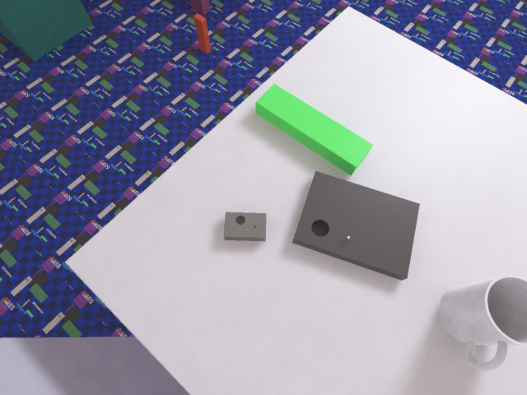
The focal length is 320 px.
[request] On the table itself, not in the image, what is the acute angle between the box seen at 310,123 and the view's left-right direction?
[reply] 38°
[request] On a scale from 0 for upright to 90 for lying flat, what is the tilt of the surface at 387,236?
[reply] 90°
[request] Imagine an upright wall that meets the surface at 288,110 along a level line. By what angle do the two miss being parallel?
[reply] 90°
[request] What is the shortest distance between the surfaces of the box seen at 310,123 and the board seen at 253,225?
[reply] 15.9 centimeters
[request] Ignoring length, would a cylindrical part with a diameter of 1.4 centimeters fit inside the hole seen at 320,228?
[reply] Yes
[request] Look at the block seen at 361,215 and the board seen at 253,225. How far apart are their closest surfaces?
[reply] 4.4 centimeters
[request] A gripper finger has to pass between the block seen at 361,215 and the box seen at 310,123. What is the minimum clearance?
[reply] 2.4 centimeters
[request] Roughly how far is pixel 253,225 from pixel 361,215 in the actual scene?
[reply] 18.0 centimeters
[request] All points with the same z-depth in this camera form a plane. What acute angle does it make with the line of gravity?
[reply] 67°
